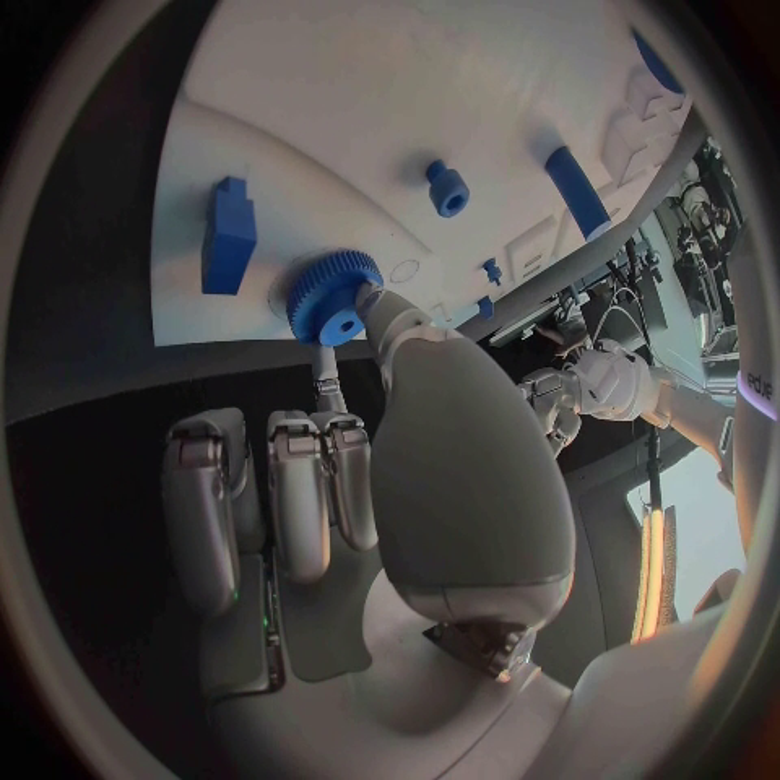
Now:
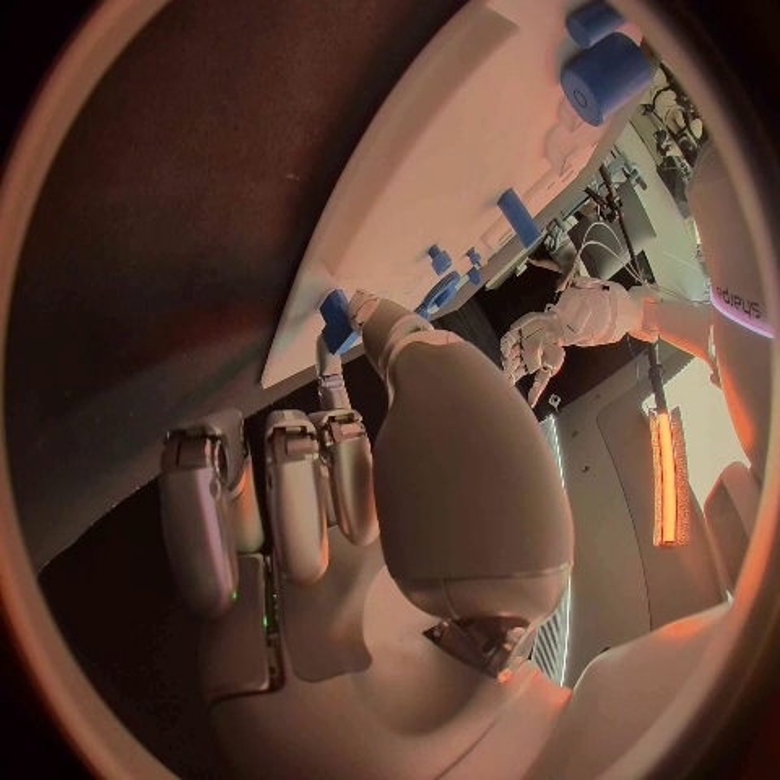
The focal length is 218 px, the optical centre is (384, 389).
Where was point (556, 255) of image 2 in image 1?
[564, 329]
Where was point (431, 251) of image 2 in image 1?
[441, 171]
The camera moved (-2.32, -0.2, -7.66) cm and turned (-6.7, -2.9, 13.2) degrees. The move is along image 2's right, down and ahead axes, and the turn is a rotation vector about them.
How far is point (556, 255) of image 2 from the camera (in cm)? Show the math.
Match in image 1: (564, 329)
Lens distortion: too large to triangulate
Depth ≈ 136.9 cm
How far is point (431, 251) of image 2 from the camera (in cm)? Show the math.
Match in image 1: (441, 171)
Lens distortion: too large to triangulate
Depth ≈ 13.2 cm
